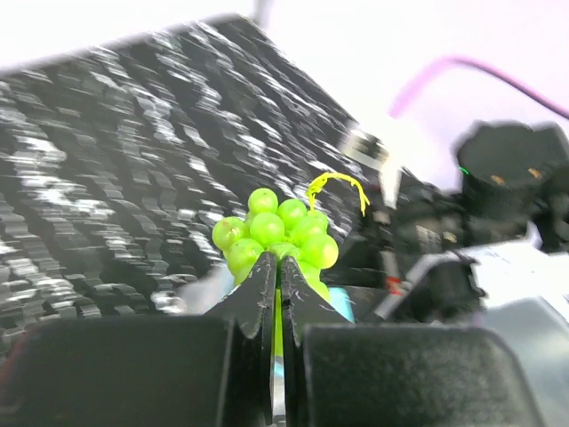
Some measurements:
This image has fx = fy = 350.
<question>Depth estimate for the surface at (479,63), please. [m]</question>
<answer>0.619 meters.</answer>
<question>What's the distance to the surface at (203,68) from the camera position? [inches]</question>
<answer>30.2 inches.</answer>
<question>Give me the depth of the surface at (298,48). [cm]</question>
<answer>88.7 centimeters.</answer>
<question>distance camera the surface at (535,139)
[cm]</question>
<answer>25.0 centimeters.</answer>
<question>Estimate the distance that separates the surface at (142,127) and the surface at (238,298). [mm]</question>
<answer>632 millimeters.</answer>
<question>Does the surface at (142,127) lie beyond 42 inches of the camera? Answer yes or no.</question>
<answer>No.</answer>
